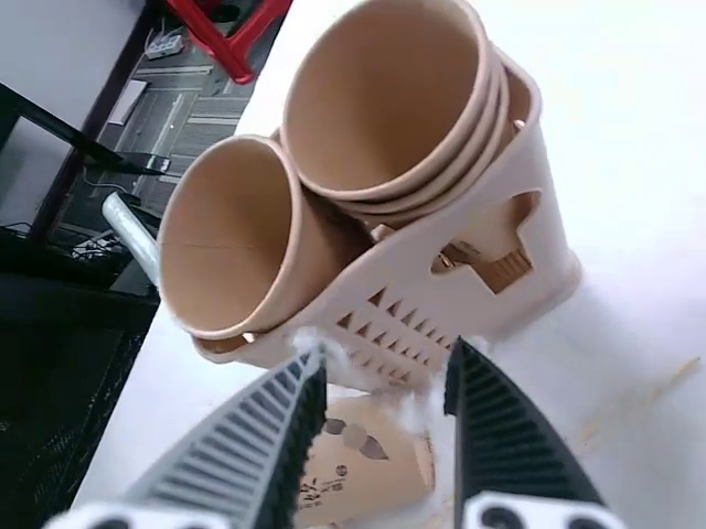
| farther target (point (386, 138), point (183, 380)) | point (183, 380) |
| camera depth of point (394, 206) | 0.156 metres |
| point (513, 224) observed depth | 0.208 metres |
